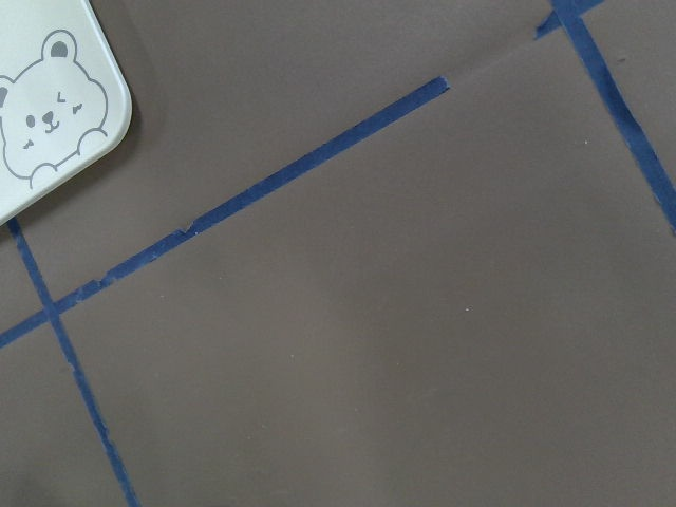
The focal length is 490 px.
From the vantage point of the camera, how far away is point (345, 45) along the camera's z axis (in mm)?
298

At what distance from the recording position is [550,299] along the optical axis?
27.4 cm

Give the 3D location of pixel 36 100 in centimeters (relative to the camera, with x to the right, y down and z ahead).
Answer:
(-22.4, -11.2, 35.9)

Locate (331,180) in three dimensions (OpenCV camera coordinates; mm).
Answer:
(-5, -45, 304)

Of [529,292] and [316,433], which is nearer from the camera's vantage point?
[529,292]

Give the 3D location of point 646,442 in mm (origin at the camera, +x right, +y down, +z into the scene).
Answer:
(167, 103, 264)

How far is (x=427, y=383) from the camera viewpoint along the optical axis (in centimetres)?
29.5

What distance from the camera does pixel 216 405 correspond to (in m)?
0.333

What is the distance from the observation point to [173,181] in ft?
1.095

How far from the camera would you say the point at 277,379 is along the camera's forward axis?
0.320 m

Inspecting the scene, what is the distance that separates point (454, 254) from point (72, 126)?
283 millimetres

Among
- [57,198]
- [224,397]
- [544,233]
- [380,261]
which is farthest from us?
[57,198]

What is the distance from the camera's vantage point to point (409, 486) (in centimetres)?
30.0

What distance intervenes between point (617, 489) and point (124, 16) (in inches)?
16.90

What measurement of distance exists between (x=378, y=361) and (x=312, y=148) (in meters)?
0.139

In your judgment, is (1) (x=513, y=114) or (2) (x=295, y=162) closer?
(1) (x=513, y=114)

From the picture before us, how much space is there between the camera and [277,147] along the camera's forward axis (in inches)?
12.33

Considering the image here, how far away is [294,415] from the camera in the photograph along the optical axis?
0.318 meters

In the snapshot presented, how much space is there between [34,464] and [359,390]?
271 millimetres

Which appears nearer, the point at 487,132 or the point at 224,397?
the point at 487,132

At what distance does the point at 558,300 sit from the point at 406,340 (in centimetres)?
8.9

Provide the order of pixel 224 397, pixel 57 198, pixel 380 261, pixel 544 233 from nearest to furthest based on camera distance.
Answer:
pixel 544 233
pixel 380 261
pixel 224 397
pixel 57 198

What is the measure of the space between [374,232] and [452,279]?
0.178 ft
